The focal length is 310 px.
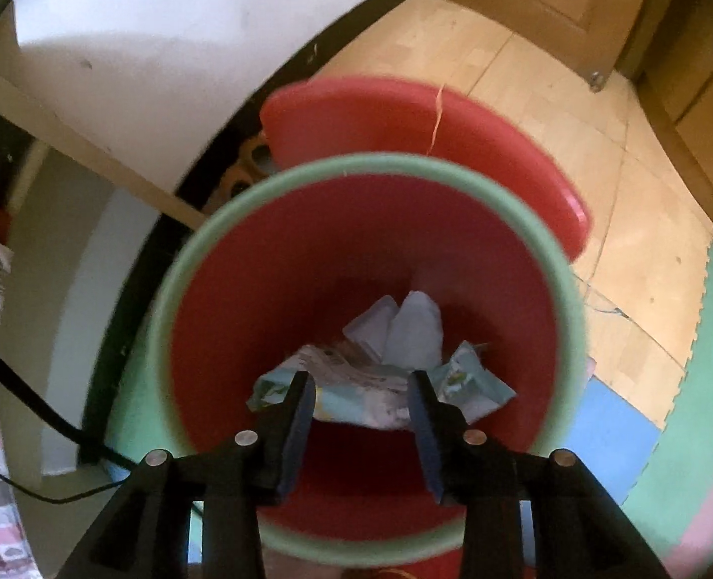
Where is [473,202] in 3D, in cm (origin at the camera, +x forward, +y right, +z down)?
(16.8, 6.9, -5.2)

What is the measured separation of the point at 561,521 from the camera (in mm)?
41

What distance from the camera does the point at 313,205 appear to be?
217mm

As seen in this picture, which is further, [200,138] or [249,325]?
[200,138]

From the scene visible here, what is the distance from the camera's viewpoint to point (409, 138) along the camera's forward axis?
0.202 meters

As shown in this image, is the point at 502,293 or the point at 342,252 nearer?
the point at 502,293

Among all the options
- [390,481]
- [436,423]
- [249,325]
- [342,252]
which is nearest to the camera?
[436,423]

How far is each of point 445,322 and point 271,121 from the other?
10.70 inches

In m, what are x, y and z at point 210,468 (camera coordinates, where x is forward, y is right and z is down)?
(0.062, -0.037, 0.045)

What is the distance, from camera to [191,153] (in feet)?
2.153

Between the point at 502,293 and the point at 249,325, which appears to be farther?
the point at 249,325

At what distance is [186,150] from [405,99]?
687mm

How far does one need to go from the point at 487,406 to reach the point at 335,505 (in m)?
0.117

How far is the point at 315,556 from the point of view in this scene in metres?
0.106

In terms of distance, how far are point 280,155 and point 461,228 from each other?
177 millimetres

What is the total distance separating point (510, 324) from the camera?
0.635 ft

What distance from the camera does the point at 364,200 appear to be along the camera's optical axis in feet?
0.708

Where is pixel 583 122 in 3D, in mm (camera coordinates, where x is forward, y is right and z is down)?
(619, 654, -497)

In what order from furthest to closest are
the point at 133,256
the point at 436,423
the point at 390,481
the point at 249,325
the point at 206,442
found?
the point at 133,256, the point at 249,325, the point at 390,481, the point at 206,442, the point at 436,423

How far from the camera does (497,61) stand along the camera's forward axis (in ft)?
2.330

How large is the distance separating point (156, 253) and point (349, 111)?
29.50 inches

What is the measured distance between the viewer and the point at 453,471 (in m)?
0.065

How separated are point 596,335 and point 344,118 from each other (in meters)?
0.671
